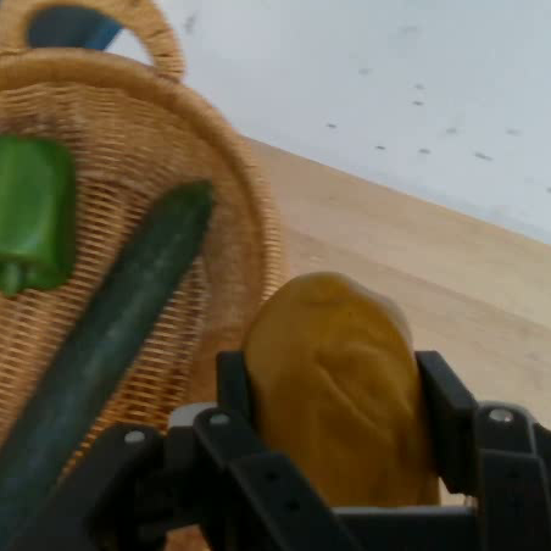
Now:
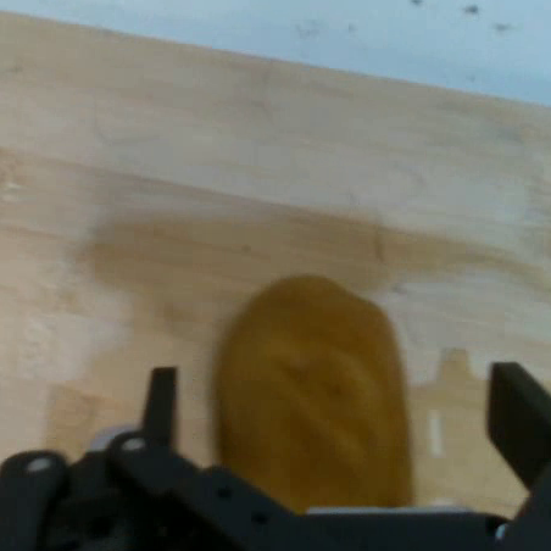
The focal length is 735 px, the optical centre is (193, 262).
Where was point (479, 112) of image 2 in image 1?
out of view
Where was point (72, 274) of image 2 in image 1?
hidden
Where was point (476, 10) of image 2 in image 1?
out of view
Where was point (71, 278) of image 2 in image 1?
hidden
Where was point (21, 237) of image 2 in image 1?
hidden
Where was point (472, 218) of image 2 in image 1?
out of view
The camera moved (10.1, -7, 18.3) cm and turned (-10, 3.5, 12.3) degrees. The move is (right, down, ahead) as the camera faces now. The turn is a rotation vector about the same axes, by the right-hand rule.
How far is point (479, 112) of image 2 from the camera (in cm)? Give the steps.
In image 1: out of view, so can't triangulate
Depth by eye: about 23.5 cm
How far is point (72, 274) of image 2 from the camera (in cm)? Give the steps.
In image 1: hidden, so can't triangulate
Depth by eye: about 24.8 cm
